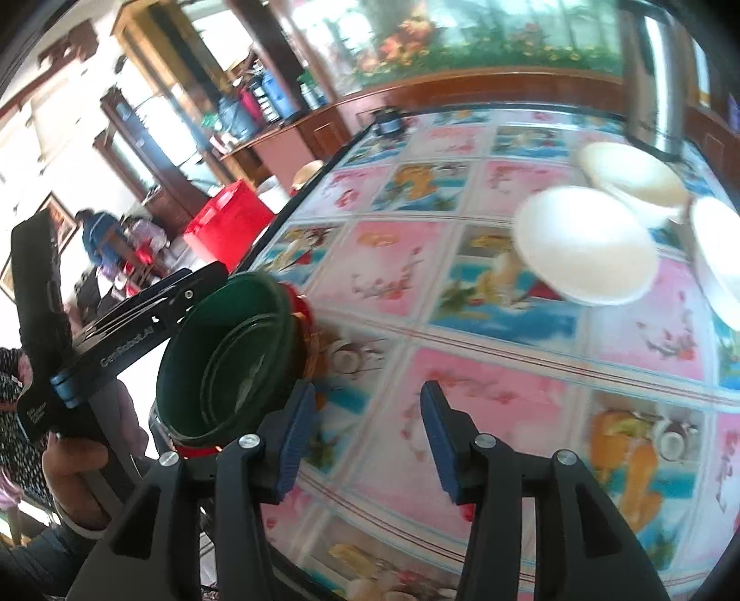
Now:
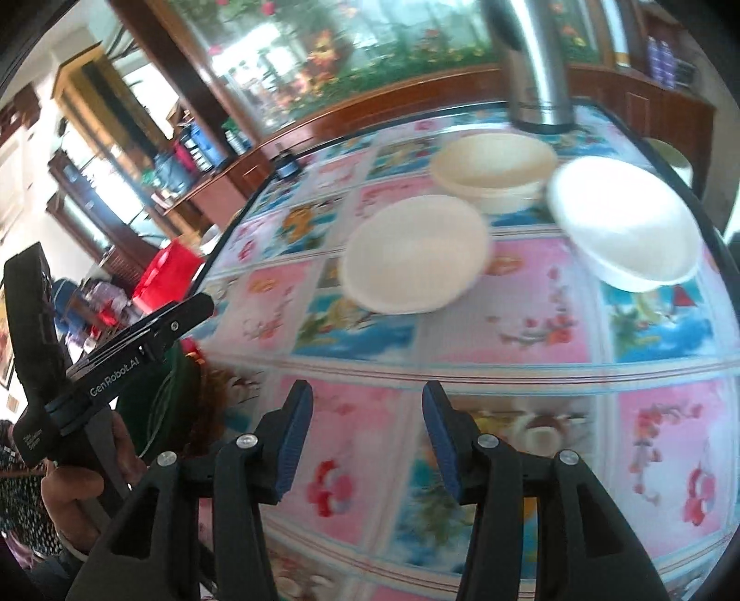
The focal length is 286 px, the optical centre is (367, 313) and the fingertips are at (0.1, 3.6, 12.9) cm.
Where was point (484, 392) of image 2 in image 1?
[636, 394]
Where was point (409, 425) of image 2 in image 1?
[574, 420]
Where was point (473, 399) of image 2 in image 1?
[629, 400]
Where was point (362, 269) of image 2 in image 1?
[541, 247]
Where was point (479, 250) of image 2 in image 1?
[651, 259]
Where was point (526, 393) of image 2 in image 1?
[664, 400]
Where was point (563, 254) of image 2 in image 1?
[687, 280]
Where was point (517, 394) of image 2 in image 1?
[659, 400]
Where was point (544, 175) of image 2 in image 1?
[683, 203]
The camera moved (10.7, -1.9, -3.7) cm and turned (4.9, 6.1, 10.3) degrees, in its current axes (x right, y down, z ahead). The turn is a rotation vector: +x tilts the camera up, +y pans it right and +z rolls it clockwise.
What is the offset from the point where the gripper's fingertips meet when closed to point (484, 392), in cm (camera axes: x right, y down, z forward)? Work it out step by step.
Same point in image 1: (636, 394)
Lens distortion: too large to triangulate
Estimated depth ~ 18.3 cm
Right of the camera ~ 8.1 cm
Down from the camera ~ 5.6 cm
Offset = (right, down, depth) - fingertips = (8.1, 5.6, 18.3) - (0.1, 3.6, 12.9) = (8.0, 2.0, 5.4) cm
Between the fingers? no
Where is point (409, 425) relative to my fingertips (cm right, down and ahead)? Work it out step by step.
Same point in image 1: (574, 420)
Lens distortion: too large to triangulate
Estimated depth ~ 19.3 cm
Right of the camera ~ 3.0 cm
Down from the camera ~ 8.0 cm
Offset = (right, down, depth) - fingertips = (3.0, 8.0, 19.3) - (0.1, 3.6, 12.9) = (2.9, 4.4, 6.4) cm
Between the fingers? no
